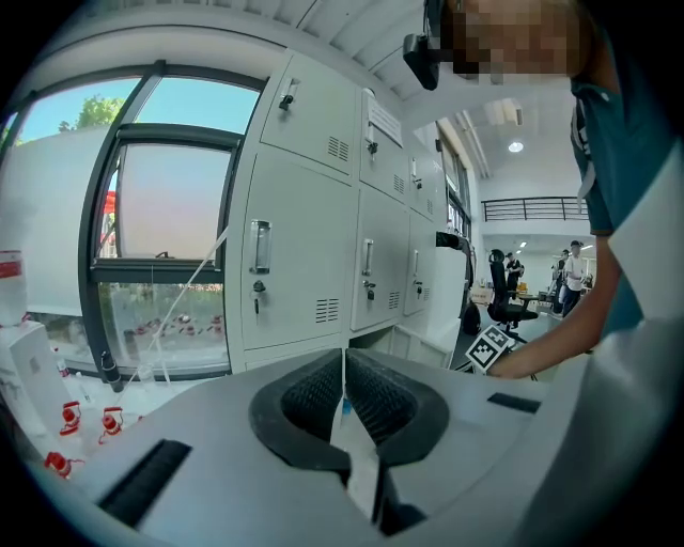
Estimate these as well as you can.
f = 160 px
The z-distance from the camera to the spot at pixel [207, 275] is 80.1 cm.
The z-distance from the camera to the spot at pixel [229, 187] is 86.0 cm.
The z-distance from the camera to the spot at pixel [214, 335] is 121.0 cm.
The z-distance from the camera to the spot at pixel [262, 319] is 32.5 cm.
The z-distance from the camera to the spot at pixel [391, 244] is 57.1 cm.
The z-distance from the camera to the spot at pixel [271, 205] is 31.9 cm.
